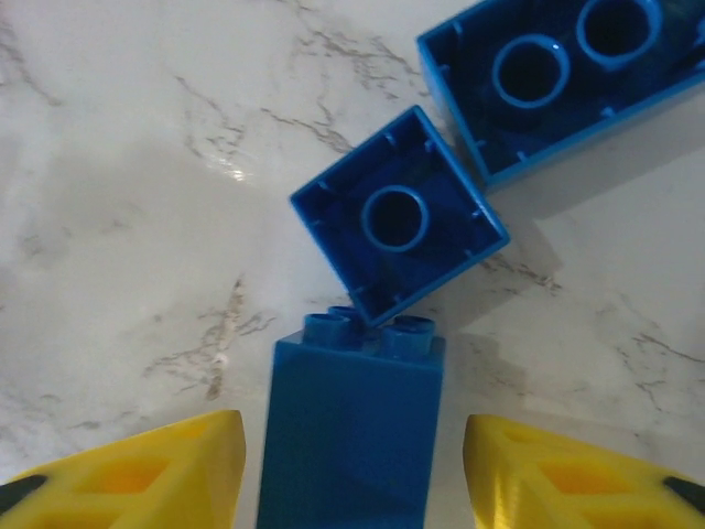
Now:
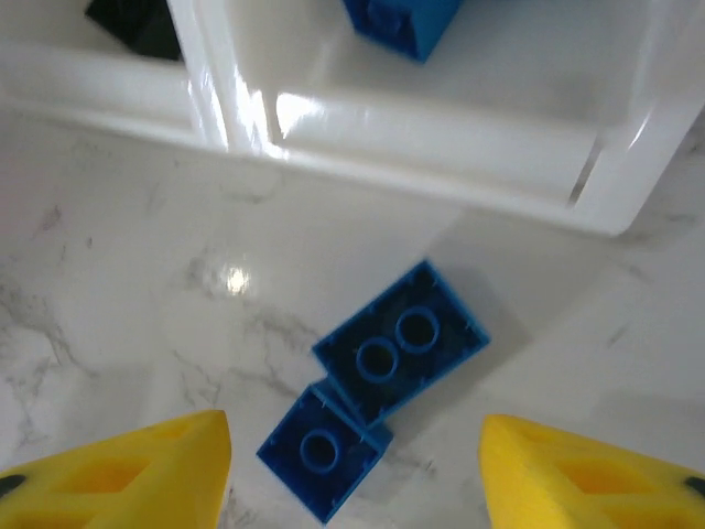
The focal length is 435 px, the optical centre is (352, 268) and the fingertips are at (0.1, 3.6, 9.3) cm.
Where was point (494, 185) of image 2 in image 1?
out of view
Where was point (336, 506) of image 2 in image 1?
[400, 304]
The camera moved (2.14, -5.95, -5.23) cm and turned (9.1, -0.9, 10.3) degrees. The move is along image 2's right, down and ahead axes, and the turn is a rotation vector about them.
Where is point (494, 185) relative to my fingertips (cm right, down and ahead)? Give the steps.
In image 1: out of view, so can't triangulate
Depth ≈ 11.9 cm
Right of the camera = (x - centre x) · depth / focal length = (494 - 352) · 11.9 / 435 = 3.9 cm
Down from the camera = (y - centre y) · depth / focal length = (185 - 268) · 11.9 / 435 = -2.3 cm
From the fingertips = (right, down, depth) - fingertips = (3.9, -2.3, 11.9) - (0.1, 3.6, 9.3) = (3.8, -5.9, 2.6) cm
Between the fingers? no
